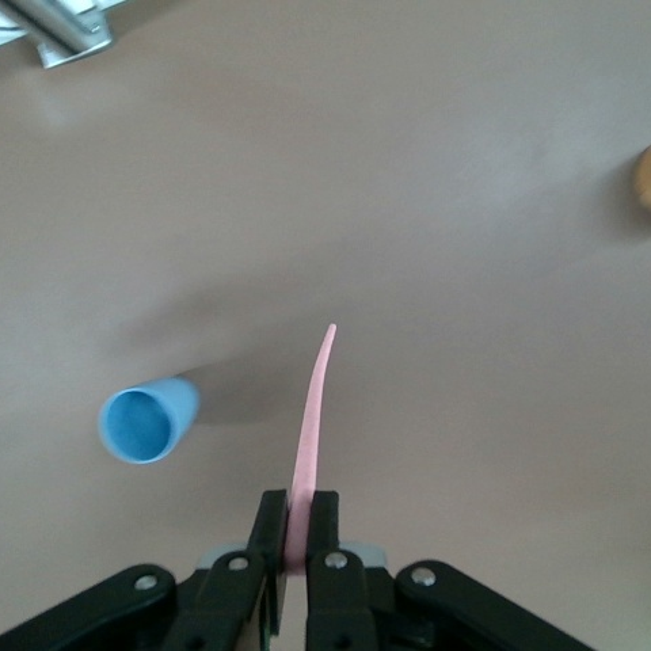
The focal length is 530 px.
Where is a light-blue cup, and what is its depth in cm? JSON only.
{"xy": [145, 419], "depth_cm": 59.8}
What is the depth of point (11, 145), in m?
0.612
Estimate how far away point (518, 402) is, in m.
0.599
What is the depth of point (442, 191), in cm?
58.1
